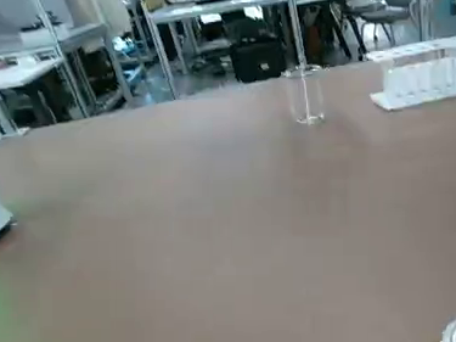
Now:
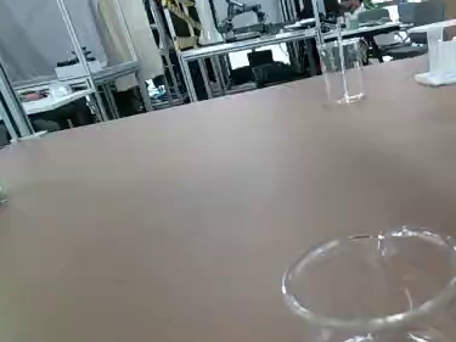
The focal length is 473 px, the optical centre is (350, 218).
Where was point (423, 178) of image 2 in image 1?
[357, 231]
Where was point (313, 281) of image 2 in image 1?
[269, 333]
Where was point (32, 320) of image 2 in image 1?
out of view
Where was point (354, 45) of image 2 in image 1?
[315, 73]
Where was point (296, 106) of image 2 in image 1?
[264, 122]
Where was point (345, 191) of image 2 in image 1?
[299, 240]
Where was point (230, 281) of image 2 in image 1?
[213, 326]
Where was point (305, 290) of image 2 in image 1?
[264, 340]
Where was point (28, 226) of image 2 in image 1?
[46, 258]
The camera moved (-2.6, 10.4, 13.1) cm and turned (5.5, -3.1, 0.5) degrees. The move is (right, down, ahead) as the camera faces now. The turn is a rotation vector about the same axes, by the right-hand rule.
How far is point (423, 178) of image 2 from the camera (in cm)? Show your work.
Same point in image 1: (357, 231)
Lens distortion: small
With the camera's turn undone = (357, 231) rotated by (-5.5, 3.1, -0.5) degrees = (383, 277)
Disparity in y = 277 - 178 = 99 px
Pixels from centre = 277 - 218 = 59 px
Depth = (focal length × move down - pixels from centre × move ahead) / disparity = (473 × 10.4 - 59 × 13.1) / 99 = (4919.2 - 772.9) / 99 = 4146.3 / 99 = 41.9 cm
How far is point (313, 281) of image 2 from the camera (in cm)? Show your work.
Same point in image 1: (269, 333)
Lens distortion: small
With the camera's turn undone = (269, 333) rotated by (-5.5, 3.1, -0.5) degrees = (294, 382)
Disparity in y = 382 - 281 = 101 px
Pixels from centre = 382 - 218 = 164 px
Depth = (focal length × move down - pixels from centre × move ahead) / disparity = (473 × 10.4 - 164 × 13.1) / 101 = (4919.2 - 2148.4) / 101 = 2770.8 / 101 = 27.4 cm
